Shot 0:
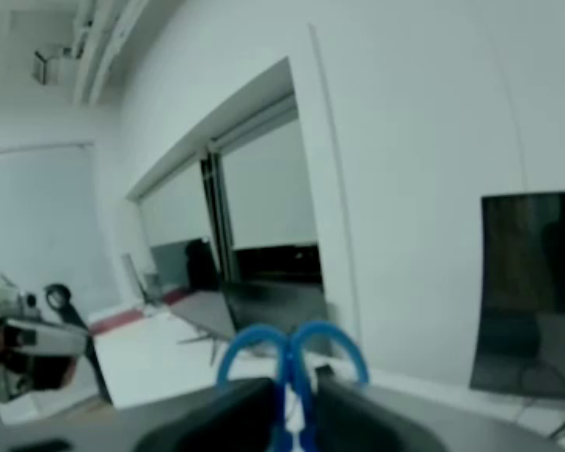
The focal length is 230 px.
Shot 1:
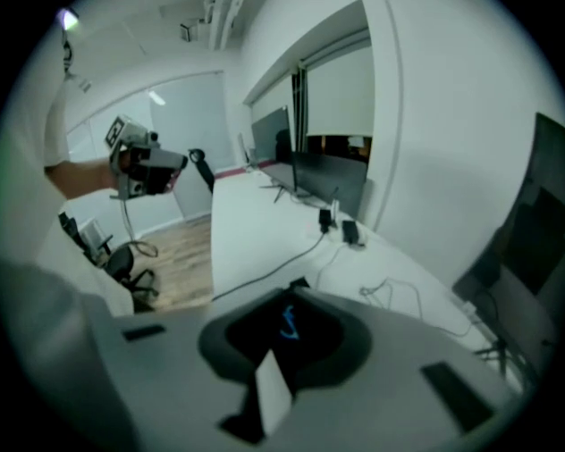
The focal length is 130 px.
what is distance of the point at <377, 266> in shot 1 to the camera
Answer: From the lens, the point at <377, 266> in shot 1 is about 35.6 centimeters away.
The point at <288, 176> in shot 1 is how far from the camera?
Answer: Measured from the camera, the point at <288, 176> in shot 1 is 59.0 centimeters away.
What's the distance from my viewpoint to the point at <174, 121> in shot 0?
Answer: From where the picture was taken, the point at <174, 121> in shot 0 is about 126.4 centimeters away.
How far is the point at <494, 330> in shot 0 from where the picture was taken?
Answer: Seen from the camera, the point at <494, 330> in shot 0 lies at a depth of 27.3 centimeters.
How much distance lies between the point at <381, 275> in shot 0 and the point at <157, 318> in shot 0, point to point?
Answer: The estimated distance from the point at <157, 318> in shot 0 to the point at <381, 275> in shot 0 is 143.1 centimeters.
